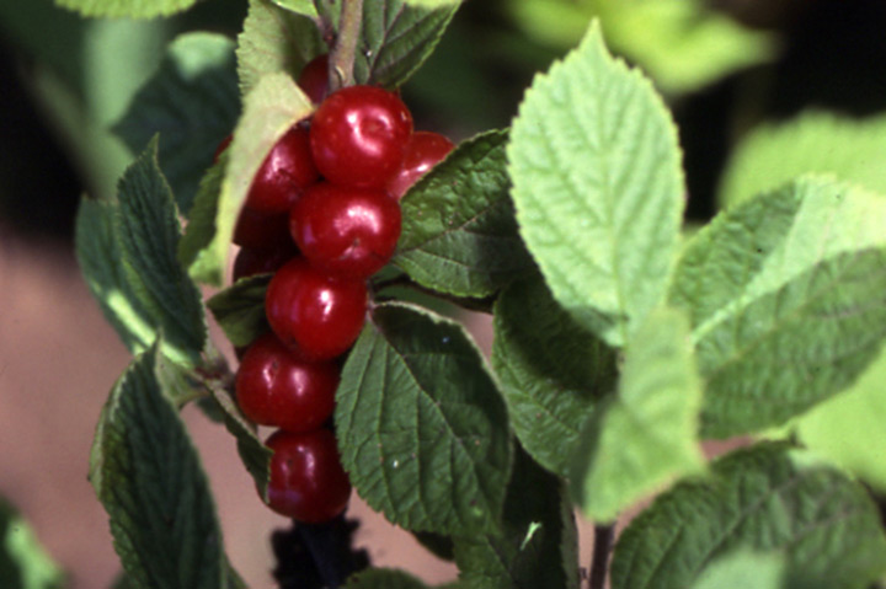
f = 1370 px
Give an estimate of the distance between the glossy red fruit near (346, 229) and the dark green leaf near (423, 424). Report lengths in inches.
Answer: 1.0
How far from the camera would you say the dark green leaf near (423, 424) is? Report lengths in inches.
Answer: 6.5
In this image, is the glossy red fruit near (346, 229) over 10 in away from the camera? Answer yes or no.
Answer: no
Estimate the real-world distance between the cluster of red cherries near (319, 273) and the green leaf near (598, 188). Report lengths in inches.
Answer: 1.5
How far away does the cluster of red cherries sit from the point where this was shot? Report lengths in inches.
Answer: 6.6
